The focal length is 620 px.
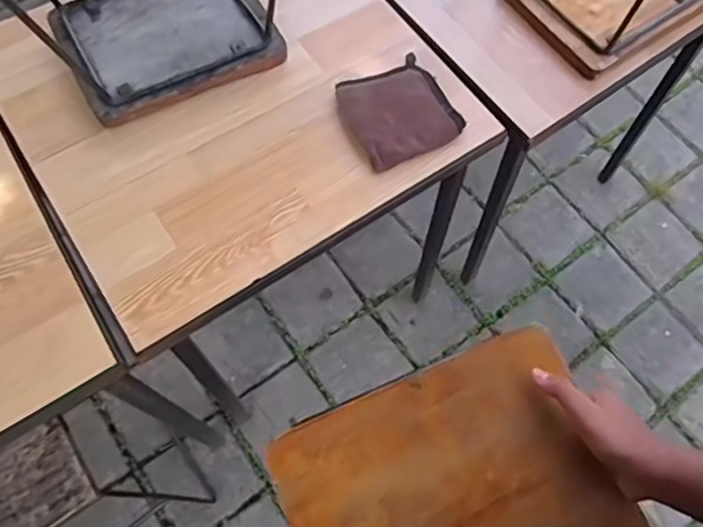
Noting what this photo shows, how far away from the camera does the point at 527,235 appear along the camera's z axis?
167.6cm

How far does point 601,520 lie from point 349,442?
0.797 ft

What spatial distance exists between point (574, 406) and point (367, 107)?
543mm

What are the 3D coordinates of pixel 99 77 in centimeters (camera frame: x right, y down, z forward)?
(-36.5, -27.2, 92.4)

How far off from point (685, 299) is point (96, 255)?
1.462 m

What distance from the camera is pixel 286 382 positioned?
1548 mm

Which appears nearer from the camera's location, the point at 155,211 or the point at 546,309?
the point at 155,211

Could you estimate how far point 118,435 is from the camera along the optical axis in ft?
4.951

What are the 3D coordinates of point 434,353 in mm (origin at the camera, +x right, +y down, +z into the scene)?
(211, 225, 1557)

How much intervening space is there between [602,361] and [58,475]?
4.017 ft

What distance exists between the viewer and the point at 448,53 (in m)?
0.987

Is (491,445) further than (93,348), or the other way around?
(93,348)

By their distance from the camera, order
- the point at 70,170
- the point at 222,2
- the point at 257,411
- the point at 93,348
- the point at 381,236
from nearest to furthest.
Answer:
the point at 93,348
the point at 70,170
the point at 222,2
the point at 257,411
the point at 381,236

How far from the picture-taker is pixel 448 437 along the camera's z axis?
23.58 inches

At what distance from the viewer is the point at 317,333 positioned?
160.4cm

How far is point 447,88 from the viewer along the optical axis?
37.69 inches

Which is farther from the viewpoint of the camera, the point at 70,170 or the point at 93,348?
the point at 70,170

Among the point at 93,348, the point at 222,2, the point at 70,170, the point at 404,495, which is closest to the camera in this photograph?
the point at 404,495

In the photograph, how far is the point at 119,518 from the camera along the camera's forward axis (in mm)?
1419

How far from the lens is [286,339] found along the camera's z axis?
5.211 ft

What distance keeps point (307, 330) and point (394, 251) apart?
1.034ft

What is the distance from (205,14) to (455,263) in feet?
3.063

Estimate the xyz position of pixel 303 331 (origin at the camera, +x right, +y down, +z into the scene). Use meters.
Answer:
(-0.119, 0.173, 1.600)
